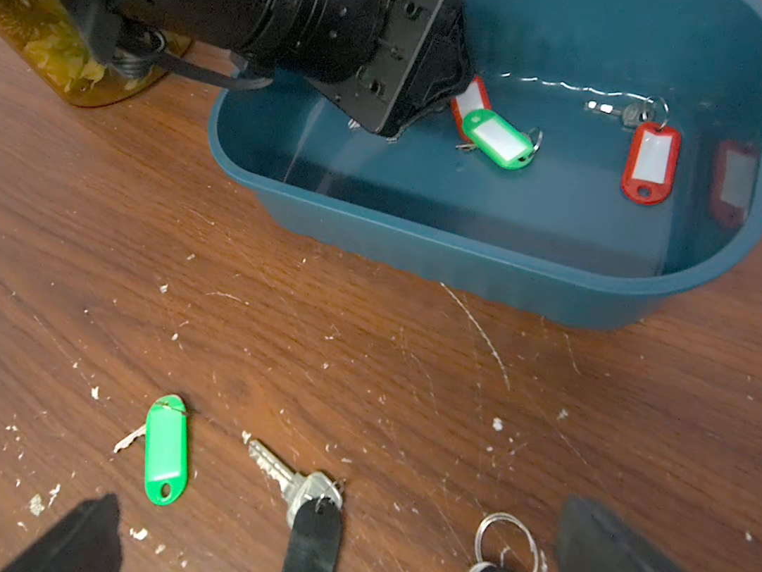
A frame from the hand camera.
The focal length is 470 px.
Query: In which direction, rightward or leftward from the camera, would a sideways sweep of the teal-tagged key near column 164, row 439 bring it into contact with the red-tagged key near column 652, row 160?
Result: rightward
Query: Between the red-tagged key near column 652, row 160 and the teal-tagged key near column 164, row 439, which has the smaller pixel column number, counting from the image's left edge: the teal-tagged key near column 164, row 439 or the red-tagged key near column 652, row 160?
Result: the teal-tagged key
